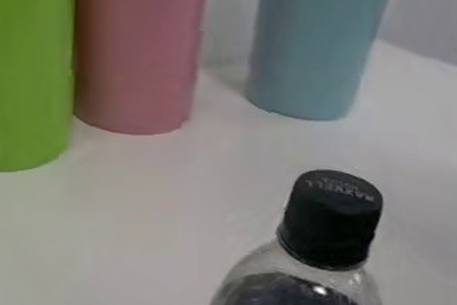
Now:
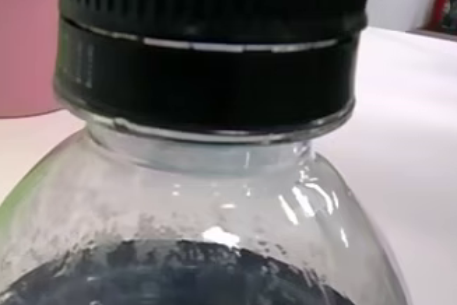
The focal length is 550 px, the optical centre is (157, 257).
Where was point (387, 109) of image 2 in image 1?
[441, 156]
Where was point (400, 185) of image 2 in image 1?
[436, 226]
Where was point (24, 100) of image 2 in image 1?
[147, 121]
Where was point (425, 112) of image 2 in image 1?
out of view
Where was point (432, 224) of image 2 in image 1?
[454, 261]
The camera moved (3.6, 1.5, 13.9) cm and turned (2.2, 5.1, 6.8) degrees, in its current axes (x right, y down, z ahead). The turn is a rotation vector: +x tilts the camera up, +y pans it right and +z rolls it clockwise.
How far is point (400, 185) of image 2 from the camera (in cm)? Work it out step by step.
Same point in image 1: (436, 226)
Lens distortion: small
Without the rotation = (436, 226) rotated by (-2.2, -5.1, -6.8) degrees = (372, 219)
Disparity in y = 219 - 185 = 34 px
Pixels from centre = 219 - 257 = -38 px
Depth = (focal length × move down - pixels from centre × move ahead) / disparity = (550 × 1.5 - (-38) × 13.9) / 34 = (825 - (-528.2)) / 34 = 1353.2 / 34 = 39.8 cm
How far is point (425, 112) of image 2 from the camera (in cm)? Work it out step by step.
Same point in image 1: out of view, so can't triangulate
Depth ≈ 53.7 cm
